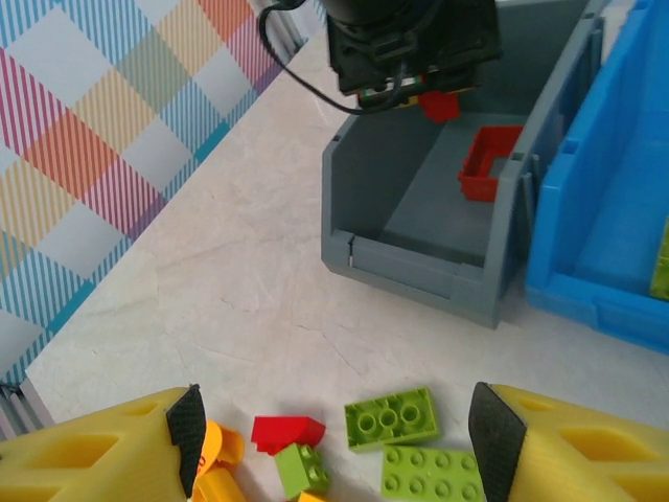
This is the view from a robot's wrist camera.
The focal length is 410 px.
> Quick one: fingertip distance to the small green brick at (x=429, y=475)? Answer in a sentence.
The small green brick at (x=429, y=475) is located 20.5 cm from the end effector's fingertips.
